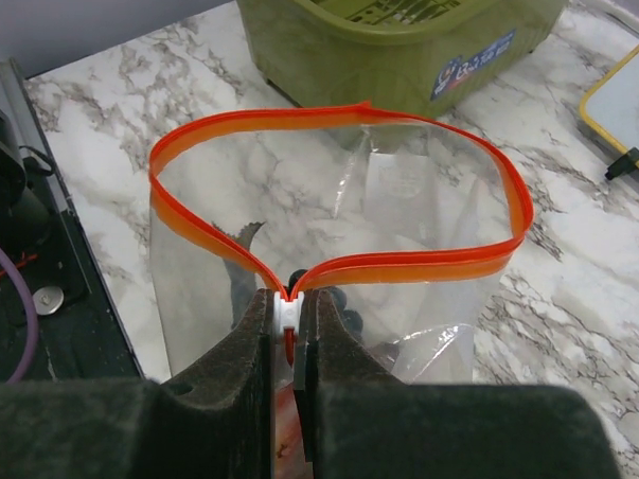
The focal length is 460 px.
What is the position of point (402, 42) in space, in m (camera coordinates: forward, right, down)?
(0.354, 0.064, -0.151)

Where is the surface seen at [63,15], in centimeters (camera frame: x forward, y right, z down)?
(59.2, -33.4, -29.2)

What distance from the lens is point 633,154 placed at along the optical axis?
0.446 meters

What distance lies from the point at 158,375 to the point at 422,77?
13.58 inches

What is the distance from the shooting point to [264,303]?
0.127 metres

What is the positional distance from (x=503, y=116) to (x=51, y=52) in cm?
59.4

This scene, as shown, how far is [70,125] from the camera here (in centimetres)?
53.9

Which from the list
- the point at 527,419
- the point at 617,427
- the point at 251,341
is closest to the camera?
the point at 527,419

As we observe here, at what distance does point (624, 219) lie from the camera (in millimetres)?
451

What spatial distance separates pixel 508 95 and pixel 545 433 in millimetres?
581

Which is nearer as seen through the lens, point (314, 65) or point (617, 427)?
point (617, 427)

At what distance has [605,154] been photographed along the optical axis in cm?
49.3

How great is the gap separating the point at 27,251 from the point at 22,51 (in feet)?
1.075

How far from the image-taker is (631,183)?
47.2cm

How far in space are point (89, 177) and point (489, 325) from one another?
436 millimetres

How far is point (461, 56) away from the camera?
42.5 centimetres

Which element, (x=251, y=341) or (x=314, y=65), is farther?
(x=314, y=65)

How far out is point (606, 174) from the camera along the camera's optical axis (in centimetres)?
46.5

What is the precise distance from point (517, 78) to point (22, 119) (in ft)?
1.967

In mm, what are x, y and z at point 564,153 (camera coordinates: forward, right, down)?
(496, 265, -93)

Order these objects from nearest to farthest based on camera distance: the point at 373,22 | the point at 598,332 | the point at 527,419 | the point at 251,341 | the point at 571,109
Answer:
the point at 527,419, the point at 251,341, the point at 598,332, the point at 571,109, the point at 373,22

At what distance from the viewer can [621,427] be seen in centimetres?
35.5

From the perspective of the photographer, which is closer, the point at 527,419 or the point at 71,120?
the point at 527,419
